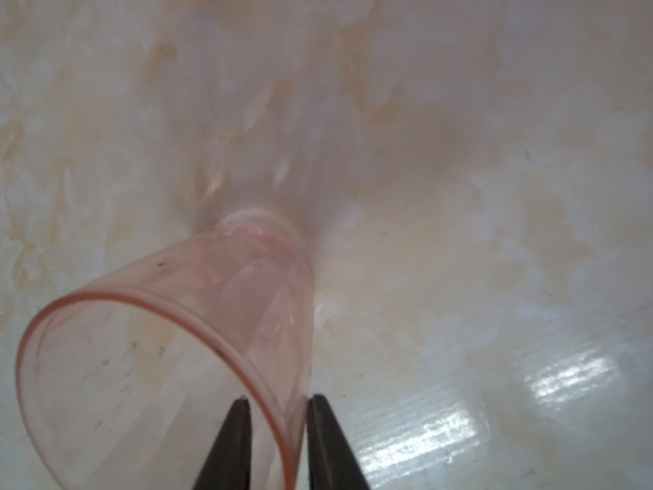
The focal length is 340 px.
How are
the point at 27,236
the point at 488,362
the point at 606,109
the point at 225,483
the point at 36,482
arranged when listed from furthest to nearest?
the point at 36,482 > the point at 27,236 > the point at 488,362 > the point at 606,109 > the point at 225,483

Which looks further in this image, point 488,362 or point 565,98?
point 488,362

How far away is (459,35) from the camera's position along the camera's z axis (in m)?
0.120

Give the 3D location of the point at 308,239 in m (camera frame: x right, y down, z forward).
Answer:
(-0.009, -0.002, 0.144)

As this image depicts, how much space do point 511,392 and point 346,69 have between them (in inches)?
5.09

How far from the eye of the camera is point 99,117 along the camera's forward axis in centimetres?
14.8

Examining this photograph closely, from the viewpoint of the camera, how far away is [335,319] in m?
0.149

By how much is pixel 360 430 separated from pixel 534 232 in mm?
102

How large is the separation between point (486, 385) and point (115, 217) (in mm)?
177

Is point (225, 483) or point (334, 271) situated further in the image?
point (334, 271)

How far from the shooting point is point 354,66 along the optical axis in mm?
127

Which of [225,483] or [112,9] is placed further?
[112,9]

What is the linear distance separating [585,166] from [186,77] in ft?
0.496

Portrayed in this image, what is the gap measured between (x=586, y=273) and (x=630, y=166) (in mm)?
34

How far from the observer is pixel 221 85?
13.6cm

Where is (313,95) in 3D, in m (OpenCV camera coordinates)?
(-0.006, -0.055, 0.131)

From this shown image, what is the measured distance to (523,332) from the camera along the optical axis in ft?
0.453

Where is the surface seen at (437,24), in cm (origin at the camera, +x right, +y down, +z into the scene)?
(3.7, -7.1, 12.0)

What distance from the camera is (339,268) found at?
5.68 inches

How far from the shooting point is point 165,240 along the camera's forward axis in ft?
0.510

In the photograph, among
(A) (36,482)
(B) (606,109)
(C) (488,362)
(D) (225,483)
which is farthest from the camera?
(A) (36,482)

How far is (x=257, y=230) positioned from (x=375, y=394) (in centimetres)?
8.2

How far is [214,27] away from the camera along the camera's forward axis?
13.1cm
